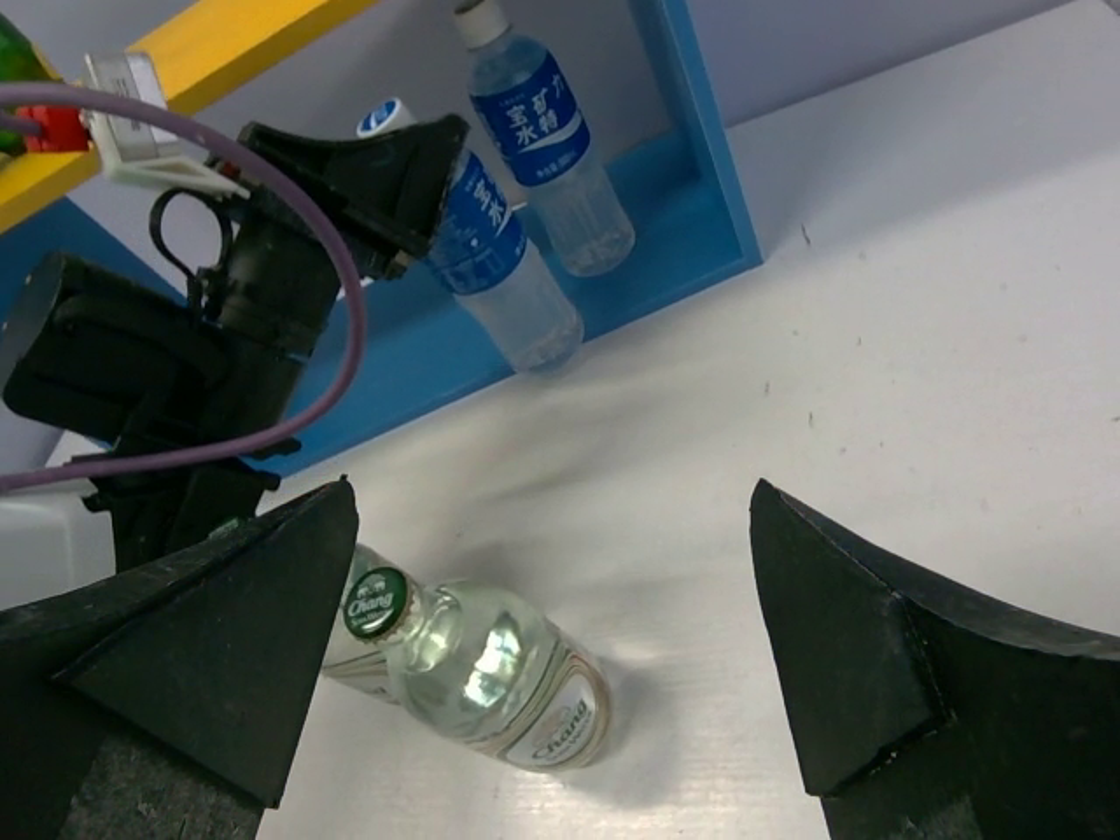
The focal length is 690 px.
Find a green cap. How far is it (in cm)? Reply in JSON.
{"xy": [378, 599], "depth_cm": 24.4}
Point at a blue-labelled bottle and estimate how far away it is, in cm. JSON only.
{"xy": [522, 97], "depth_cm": 43.3}
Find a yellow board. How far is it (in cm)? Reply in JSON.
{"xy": [219, 44], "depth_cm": 38.0}
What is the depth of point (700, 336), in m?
0.482
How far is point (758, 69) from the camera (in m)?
0.578
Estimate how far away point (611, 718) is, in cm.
35.3
